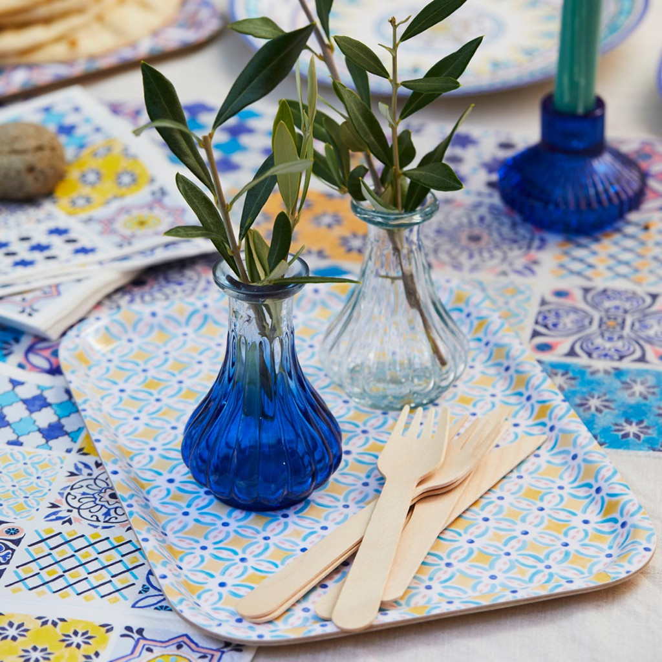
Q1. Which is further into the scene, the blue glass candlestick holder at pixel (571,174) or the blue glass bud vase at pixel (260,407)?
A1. blue glass candlestick holder

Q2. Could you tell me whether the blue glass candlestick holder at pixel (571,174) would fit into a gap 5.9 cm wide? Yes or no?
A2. no

